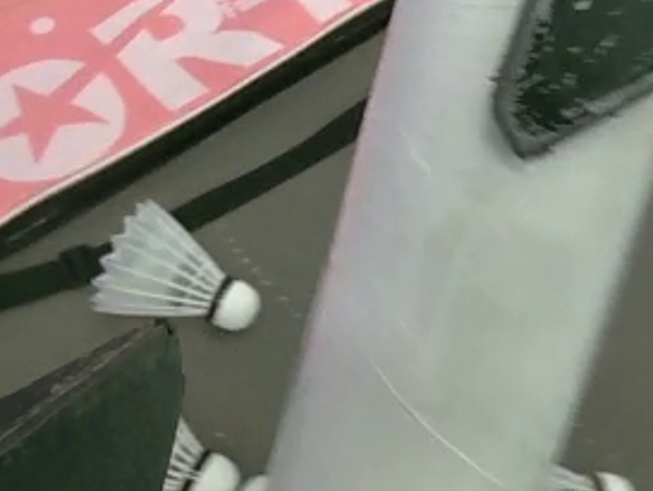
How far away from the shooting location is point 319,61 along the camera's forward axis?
621 mm

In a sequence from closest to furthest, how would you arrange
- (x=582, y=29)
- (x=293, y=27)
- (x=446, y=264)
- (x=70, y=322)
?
(x=582, y=29) < (x=446, y=264) < (x=70, y=322) < (x=293, y=27)

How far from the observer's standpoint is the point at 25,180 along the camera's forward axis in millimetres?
560

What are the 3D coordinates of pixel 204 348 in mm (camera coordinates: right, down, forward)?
(-64, 55, 515)

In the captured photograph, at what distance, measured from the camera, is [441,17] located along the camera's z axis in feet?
0.57

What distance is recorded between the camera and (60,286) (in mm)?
540

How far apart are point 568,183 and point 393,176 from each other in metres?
0.04

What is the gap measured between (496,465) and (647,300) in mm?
345

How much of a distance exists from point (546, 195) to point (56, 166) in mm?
438

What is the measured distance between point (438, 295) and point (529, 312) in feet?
0.06

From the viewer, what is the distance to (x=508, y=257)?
179mm

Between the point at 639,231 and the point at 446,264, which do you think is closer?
the point at 446,264

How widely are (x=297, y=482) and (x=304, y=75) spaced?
0.44 m

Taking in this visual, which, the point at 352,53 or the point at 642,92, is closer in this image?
the point at 642,92

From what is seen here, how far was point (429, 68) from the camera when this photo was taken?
0.18 meters

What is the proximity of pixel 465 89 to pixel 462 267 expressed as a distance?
0.03m

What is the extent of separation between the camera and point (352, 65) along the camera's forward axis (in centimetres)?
62.1

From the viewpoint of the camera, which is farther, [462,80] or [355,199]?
[355,199]

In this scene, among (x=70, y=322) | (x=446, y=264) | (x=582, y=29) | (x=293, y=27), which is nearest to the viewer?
(x=582, y=29)

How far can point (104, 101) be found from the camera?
1.944 ft

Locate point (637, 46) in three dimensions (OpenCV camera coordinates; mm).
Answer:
(55, -35, 159)

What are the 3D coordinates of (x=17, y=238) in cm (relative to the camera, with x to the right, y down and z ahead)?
(-17.3, -0.4, 55.2)

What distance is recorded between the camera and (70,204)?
56.4 cm
